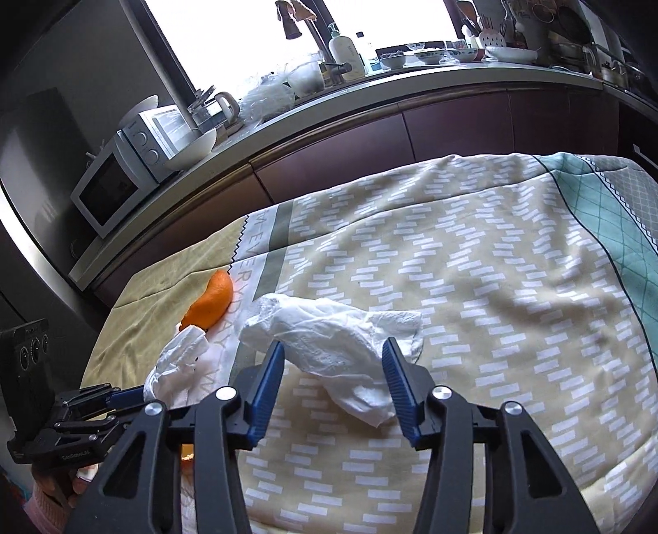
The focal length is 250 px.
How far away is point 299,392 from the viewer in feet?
0.458

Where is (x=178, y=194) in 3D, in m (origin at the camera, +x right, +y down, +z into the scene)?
(-0.339, -0.201, 0.461)

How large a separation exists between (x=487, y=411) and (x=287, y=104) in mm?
966

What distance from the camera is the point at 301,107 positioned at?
453 millimetres

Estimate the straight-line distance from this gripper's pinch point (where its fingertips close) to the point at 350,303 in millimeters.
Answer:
46

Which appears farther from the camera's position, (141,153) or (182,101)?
(182,101)

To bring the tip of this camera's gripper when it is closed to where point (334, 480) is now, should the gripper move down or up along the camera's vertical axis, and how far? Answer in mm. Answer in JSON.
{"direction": "down", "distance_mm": 61}

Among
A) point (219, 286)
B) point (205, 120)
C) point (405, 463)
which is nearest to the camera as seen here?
point (405, 463)

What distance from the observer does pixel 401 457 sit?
0.096 metres

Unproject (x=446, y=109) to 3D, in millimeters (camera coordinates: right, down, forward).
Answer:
(255, -389, 418)

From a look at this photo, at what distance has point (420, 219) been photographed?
19.2 centimetres

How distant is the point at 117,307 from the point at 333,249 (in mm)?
453

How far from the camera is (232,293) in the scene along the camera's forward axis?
0.221 metres

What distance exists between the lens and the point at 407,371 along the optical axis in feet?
0.292

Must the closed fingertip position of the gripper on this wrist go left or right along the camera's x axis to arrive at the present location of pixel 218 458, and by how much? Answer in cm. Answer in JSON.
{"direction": "left", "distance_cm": 3.0}

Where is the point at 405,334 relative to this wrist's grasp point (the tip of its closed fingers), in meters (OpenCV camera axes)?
(0.039, -0.009, 0.003)

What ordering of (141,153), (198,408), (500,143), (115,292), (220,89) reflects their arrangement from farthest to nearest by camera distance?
(220,89) > (115,292) > (141,153) > (500,143) > (198,408)

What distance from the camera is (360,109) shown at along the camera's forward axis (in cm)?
41.8

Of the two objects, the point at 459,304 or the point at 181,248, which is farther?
the point at 181,248

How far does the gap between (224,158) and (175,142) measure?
386 mm

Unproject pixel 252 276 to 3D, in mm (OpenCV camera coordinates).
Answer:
(-75, -8, 234)

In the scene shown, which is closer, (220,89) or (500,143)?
(500,143)

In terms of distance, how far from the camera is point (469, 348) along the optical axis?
118 mm

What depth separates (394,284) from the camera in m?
0.164

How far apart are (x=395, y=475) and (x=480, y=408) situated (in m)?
0.055

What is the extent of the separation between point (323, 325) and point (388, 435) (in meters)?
0.064

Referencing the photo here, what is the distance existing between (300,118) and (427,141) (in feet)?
0.920
